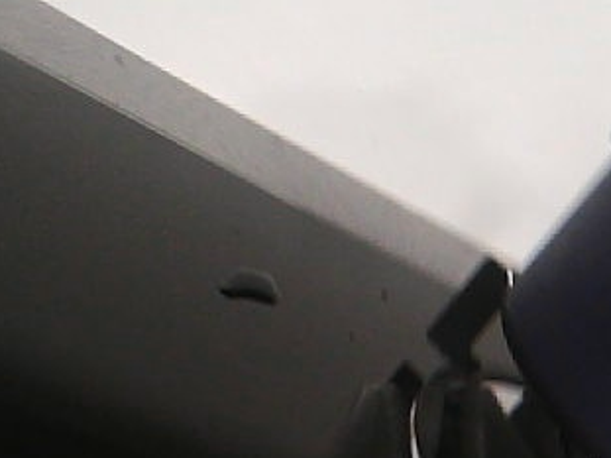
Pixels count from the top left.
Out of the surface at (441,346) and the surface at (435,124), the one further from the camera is the surface at (435,124).
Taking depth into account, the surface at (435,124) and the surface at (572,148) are 91 mm apart.
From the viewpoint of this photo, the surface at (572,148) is 601 mm away.
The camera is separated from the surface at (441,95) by 583 mm.
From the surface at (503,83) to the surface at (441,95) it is 39 mm.
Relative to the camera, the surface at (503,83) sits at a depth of 579 mm.
